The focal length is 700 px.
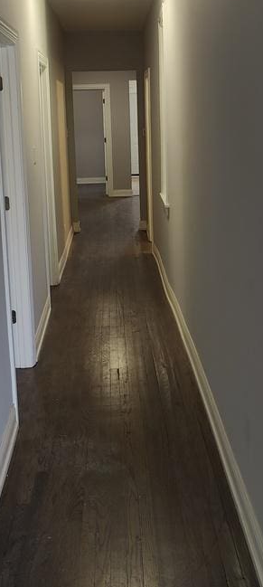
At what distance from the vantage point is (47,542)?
99.4 inches

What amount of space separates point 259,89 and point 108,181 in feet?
34.4

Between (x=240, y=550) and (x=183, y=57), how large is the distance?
2599 millimetres

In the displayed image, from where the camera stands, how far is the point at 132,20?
24.5 feet

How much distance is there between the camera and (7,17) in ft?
11.4

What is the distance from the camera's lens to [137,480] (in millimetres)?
2891

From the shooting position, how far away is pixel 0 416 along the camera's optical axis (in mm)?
2974

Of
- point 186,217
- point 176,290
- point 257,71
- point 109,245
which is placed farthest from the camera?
point 109,245

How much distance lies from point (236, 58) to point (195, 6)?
110 cm

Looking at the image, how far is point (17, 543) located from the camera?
2.53 metres

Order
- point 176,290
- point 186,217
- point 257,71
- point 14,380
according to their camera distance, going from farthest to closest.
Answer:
1. point 176,290
2. point 186,217
3. point 14,380
4. point 257,71

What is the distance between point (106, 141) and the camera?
11977mm

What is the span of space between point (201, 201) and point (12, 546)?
66.9 inches

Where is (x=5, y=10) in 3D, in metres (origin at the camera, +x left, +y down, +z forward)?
(0.63, -1.42, 3.42)

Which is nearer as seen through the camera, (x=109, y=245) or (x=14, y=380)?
(x=14, y=380)

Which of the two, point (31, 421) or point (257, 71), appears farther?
point (31, 421)

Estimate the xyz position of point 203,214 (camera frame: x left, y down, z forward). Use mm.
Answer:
(-340, -370, 3264)

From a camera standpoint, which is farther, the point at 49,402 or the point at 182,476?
the point at 49,402

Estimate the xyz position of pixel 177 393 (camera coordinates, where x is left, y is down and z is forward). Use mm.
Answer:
(-240, 518, 3705)

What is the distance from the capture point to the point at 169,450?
10.2 ft

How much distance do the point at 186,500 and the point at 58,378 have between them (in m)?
1.47

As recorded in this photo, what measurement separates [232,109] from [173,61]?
2.13m

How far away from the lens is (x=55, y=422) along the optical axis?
3447mm
